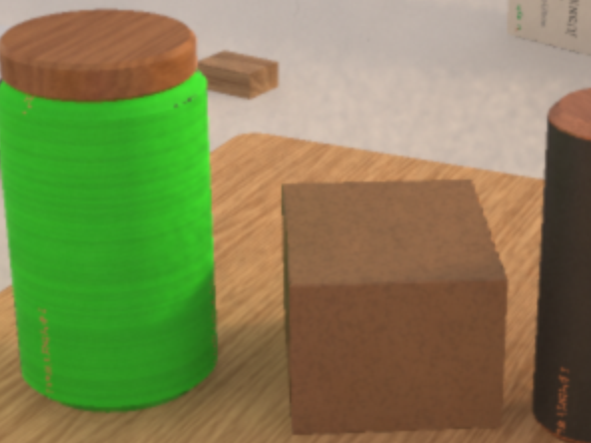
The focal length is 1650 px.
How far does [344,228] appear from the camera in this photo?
2.215 feet

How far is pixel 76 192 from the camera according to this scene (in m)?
0.63

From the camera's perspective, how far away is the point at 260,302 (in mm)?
765

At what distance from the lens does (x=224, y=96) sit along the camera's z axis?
1.04 metres

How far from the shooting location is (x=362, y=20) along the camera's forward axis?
1.19 m

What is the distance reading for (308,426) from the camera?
2.135 feet

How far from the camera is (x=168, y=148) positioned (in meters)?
0.63
